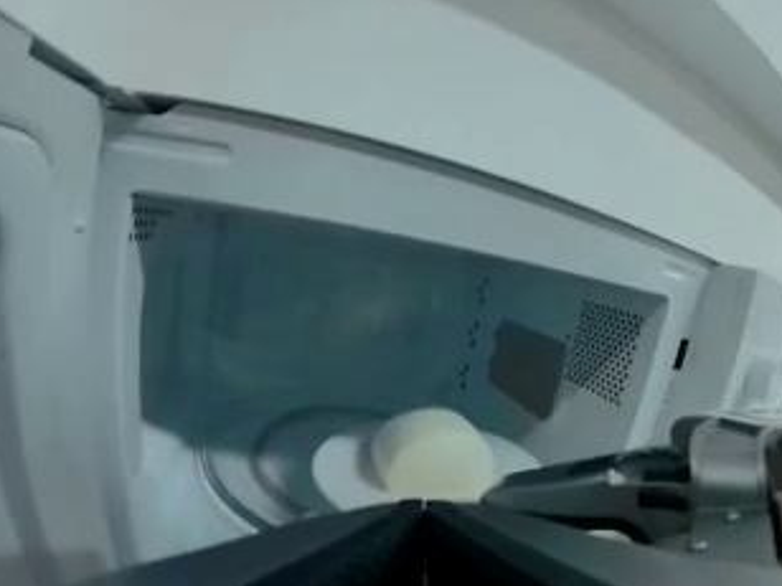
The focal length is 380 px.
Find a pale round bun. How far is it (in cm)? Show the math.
Position in the image: (422, 452)
Edges: (371, 454), (491, 454)
Span in pixels = 491 - 371 = 120 px
True span ~ 7.2 cm
Depth = focal length * true span / span in pixels = 380 * 7.2 / 120 = 22.8 cm
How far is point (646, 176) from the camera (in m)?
0.620
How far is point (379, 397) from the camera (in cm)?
42.4
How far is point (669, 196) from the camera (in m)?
0.654
